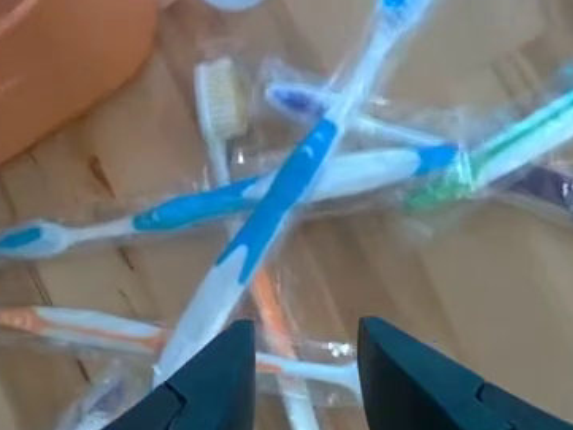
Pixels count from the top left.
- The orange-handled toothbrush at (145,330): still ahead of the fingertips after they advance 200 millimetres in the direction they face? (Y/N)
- N
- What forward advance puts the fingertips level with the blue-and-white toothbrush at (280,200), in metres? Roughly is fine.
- roughly 0.07 metres
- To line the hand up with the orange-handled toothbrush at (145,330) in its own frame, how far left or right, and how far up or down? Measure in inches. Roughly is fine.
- left: 2 inches, then down: 2 inches
